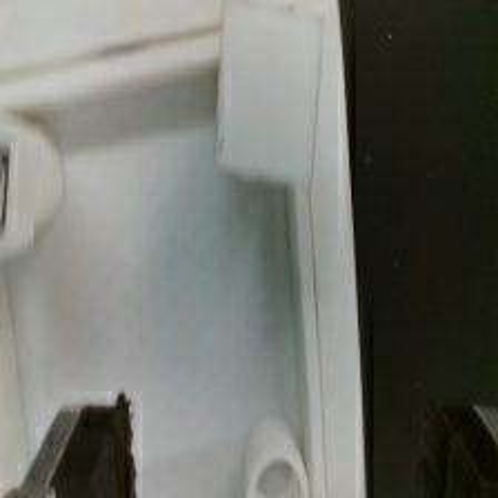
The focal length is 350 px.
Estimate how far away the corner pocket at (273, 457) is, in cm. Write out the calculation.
True span ≈ 3.1 cm
Edges: (245, 457), (301, 457)
Span in pixels = 301 − 245 = 56 px
Distance = focal length × true span / span in pixels = 350 × 3.1 / 56 = 19.4 cm
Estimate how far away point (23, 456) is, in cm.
19.1
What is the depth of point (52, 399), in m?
0.192
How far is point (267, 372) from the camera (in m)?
0.203
